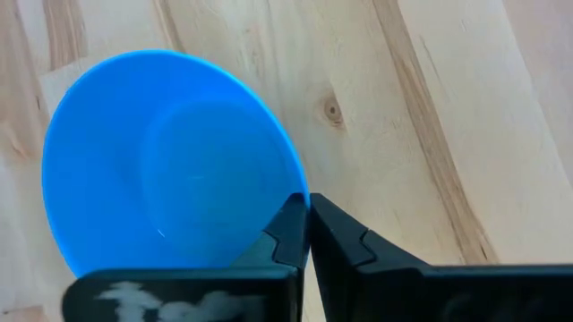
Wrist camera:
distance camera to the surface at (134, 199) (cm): 14
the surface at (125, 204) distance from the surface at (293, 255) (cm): 11
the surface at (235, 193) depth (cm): 14
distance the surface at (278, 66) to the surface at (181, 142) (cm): 7
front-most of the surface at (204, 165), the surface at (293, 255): surface at (293, 255)
